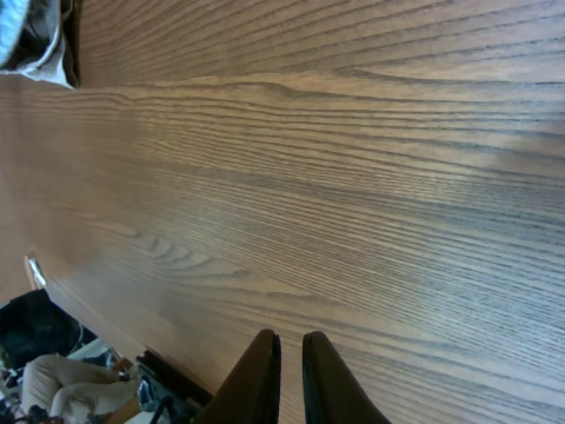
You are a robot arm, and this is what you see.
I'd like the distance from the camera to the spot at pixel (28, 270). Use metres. It's roughly 0.820 metres from the lens.
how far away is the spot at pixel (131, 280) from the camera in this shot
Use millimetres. About 517 millimetres from the camera.
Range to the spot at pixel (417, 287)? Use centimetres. 23.8 centimetres, roughly.
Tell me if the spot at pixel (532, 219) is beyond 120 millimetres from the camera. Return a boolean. True
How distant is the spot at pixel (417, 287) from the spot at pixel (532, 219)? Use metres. That's roughly 0.079 metres.
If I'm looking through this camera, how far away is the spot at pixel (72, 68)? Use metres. 0.415 metres, roughly.
